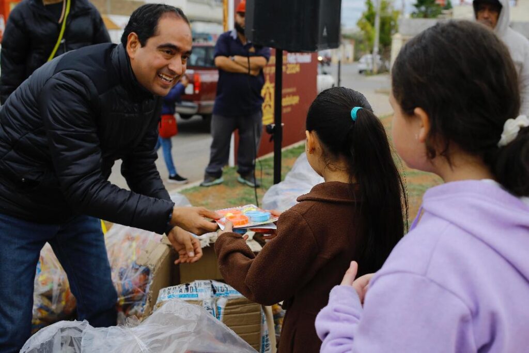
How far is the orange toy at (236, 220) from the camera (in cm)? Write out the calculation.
Edge pixels: (225, 220), (248, 219)
True span ≈ 8.6 cm
Apparent span = √((248 − 225)² + (220 − 219)²) = 23 px
Focal length ≈ 550 px
Depth = focal length × true span ÷ apparent span = 550 × 8.6 ÷ 23 = 205.7 cm
